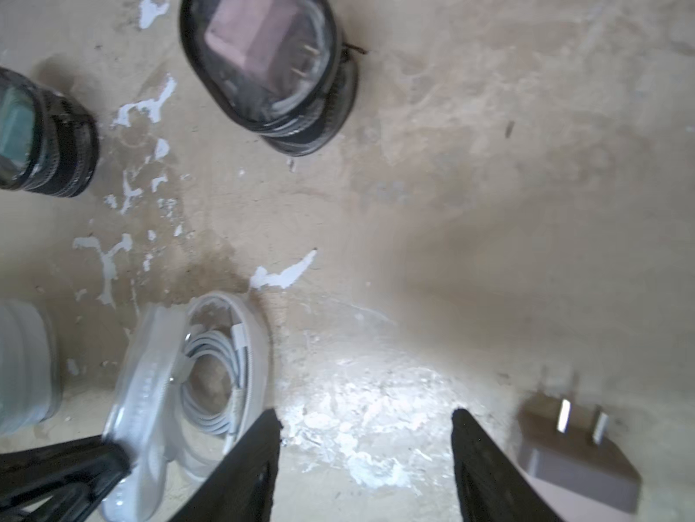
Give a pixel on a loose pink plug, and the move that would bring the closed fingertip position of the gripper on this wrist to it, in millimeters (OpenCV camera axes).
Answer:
(580, 461), offset (85, 23, 14)

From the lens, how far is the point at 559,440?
0.391ft

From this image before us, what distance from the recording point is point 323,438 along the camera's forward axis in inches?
6.98

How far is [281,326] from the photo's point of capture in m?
0.187

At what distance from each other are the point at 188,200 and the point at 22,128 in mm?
136

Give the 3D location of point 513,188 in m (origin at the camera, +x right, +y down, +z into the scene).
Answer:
(0.082, -0.033, 0.139)

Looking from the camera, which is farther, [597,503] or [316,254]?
[316,254]

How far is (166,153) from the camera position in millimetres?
222

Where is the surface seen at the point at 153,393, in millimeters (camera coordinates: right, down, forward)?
(-87, 56, 137)

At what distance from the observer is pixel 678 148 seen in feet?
0.382

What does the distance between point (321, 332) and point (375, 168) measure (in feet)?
0.313

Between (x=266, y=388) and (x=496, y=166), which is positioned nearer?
(x=496, y=166)

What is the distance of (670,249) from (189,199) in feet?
0.890

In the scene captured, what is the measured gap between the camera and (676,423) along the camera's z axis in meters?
0.117

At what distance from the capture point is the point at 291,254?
184 mm

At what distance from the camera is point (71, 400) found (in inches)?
10.34

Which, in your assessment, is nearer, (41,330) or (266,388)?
(266,388)

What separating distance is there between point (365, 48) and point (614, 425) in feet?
0.712
